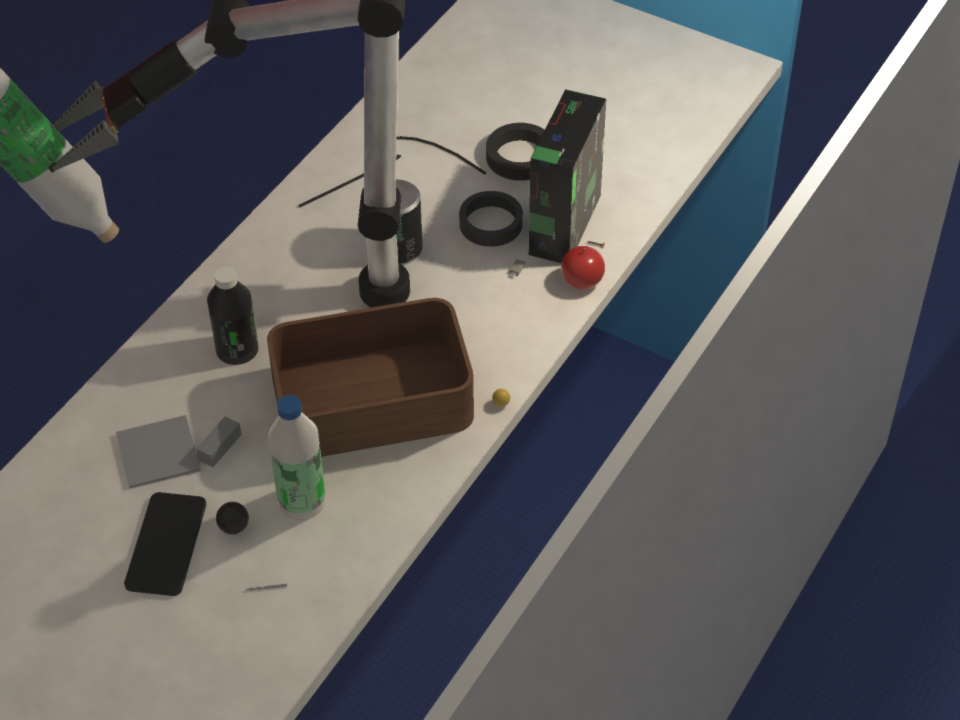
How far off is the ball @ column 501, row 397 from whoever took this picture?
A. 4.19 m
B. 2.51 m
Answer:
B
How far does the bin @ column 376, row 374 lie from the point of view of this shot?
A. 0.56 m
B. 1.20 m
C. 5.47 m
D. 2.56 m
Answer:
D
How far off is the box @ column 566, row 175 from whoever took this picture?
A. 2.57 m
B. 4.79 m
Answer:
A
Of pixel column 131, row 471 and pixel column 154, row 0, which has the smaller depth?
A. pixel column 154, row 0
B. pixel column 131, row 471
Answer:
B
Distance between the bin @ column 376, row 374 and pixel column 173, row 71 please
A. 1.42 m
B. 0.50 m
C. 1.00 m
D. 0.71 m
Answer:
B
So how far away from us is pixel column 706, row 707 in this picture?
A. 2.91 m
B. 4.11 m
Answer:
A
